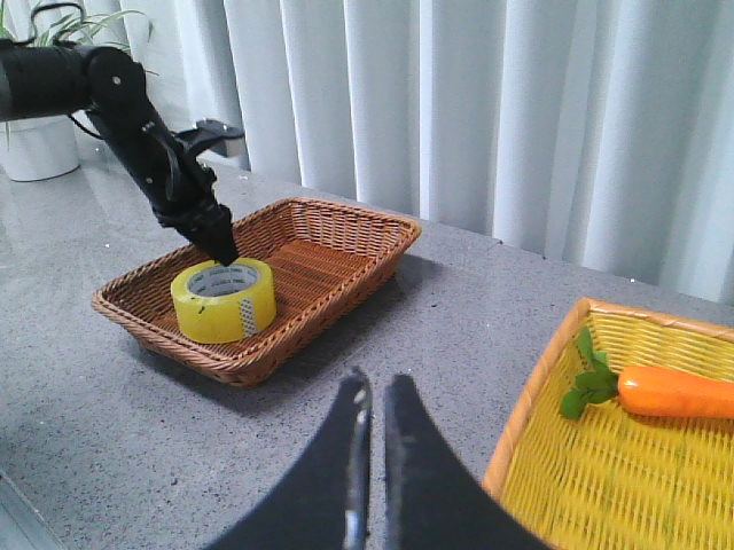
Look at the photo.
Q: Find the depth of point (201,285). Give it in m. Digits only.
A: 0.642
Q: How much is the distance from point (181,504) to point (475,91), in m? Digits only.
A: 0.615
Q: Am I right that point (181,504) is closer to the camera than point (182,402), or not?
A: yep
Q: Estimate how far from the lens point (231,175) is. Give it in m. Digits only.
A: 1.132
